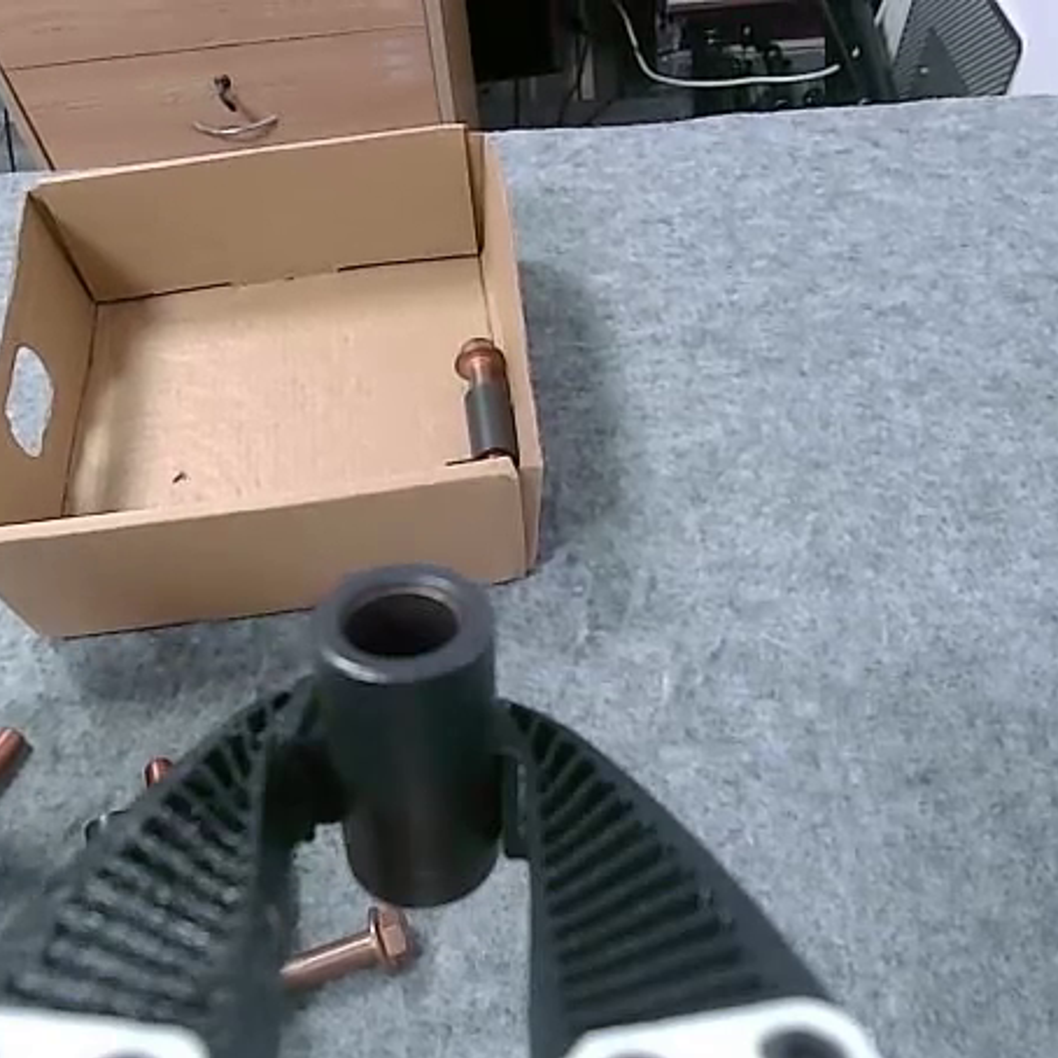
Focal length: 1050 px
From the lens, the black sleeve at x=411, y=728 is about 5 in away.
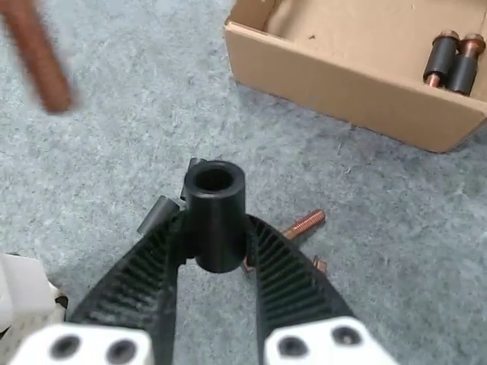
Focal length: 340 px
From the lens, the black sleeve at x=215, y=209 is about 4 in away.
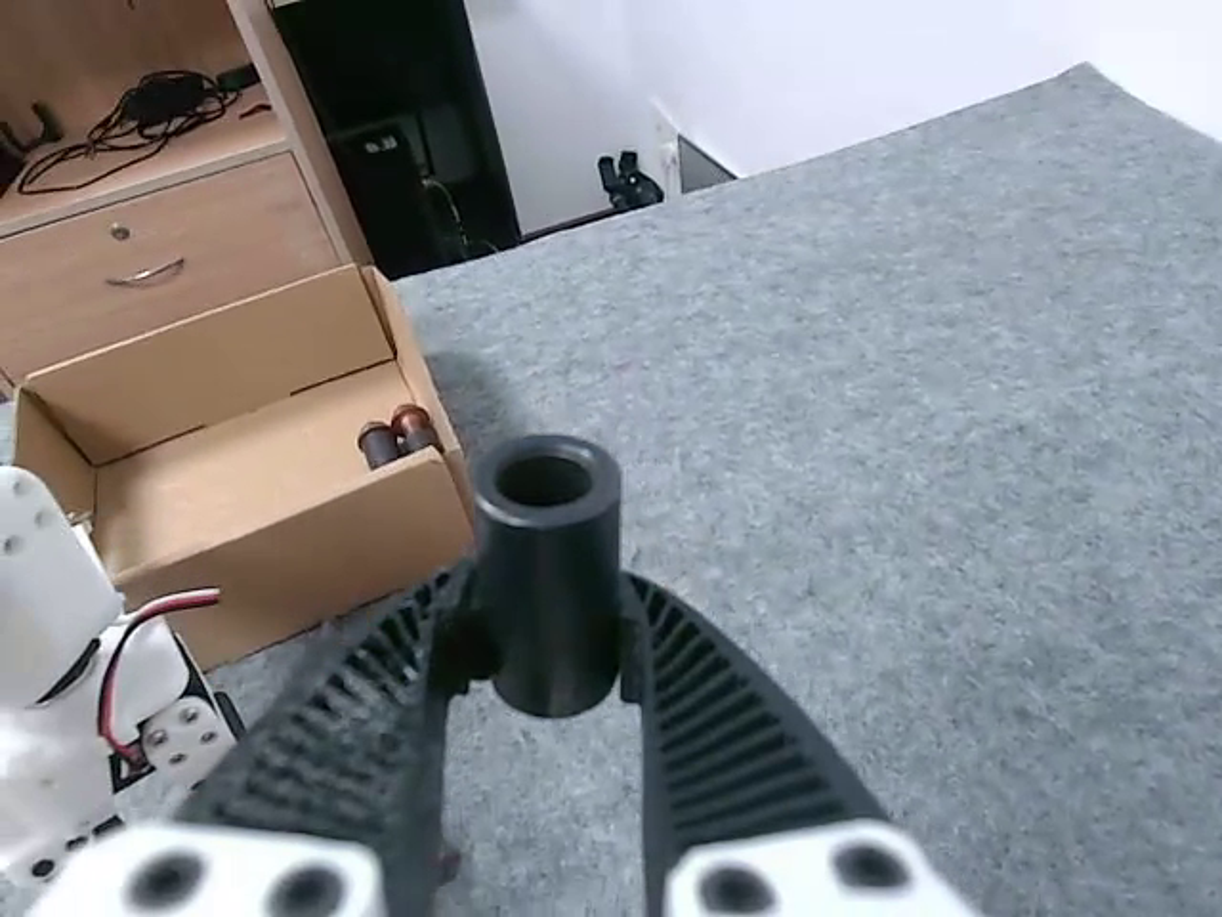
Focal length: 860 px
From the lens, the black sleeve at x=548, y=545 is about 4 in away.
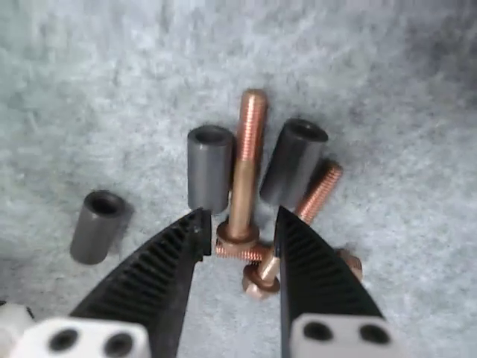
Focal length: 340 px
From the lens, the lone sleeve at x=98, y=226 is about 6 in away.
